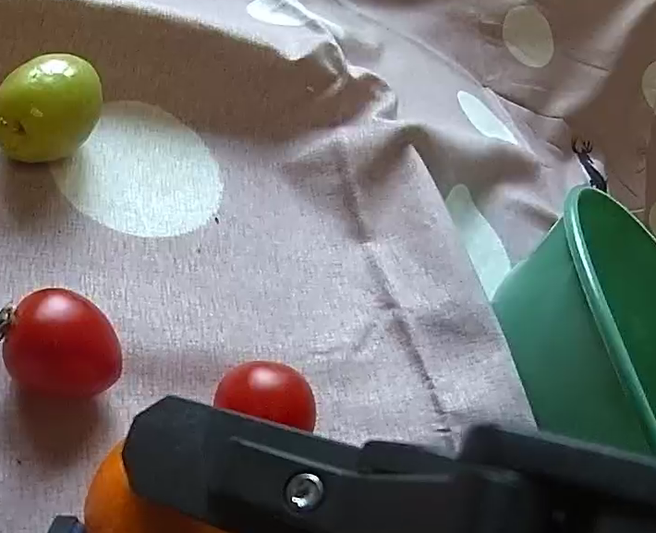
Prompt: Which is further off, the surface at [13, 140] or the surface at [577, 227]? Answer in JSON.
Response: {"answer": "surface at [577, 227]"}

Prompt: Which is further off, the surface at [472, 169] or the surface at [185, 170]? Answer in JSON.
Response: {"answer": "surface at [472, 169]"}

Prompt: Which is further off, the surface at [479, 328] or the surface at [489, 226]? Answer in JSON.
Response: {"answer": "surface at [489, 226]"}

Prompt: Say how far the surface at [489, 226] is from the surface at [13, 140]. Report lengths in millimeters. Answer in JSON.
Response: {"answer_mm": 257}

